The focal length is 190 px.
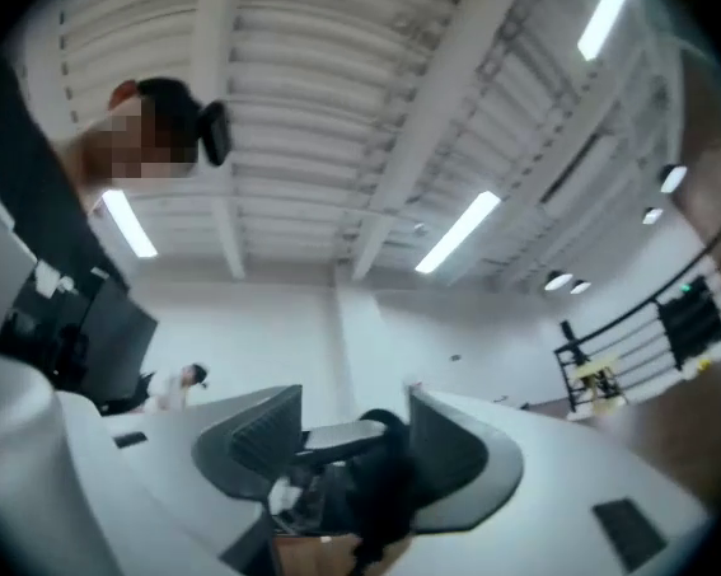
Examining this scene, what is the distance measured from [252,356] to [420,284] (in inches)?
114.66

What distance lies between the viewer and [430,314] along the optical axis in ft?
10.380

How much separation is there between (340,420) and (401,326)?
1565 millimetres

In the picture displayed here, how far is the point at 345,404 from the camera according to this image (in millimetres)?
2039

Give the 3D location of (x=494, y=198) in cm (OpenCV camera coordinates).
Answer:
(124.4, -82.7, 150.7)

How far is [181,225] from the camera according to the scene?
5.883ft

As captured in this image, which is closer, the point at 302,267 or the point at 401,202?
the point at 401,202

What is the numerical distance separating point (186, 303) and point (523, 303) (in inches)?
280.44

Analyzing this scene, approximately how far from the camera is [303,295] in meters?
2.644

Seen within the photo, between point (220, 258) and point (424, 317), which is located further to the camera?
point (424, 317)

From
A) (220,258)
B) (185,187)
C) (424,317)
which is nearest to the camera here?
(185,187)

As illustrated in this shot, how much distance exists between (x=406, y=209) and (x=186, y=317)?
10.315 ft

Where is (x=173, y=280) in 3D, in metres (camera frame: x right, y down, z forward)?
(-2.688, -0.121, 2.090)

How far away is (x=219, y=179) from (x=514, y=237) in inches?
177.15

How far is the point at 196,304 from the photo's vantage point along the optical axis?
81.87 inches

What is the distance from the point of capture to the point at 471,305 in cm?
362.5

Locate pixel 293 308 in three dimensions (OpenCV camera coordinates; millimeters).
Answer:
(-911, 275, 2501)

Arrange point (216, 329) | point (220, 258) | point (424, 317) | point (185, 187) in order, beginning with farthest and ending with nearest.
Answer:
point (424, 317)
point (220, 258)
point (216, 329)
point (185, 187)

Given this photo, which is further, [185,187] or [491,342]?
[491,342]

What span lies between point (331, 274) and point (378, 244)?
39.81 inches

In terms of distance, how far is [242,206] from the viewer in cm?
180.8

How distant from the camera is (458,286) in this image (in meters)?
3.793

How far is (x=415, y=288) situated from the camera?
335.2 cm
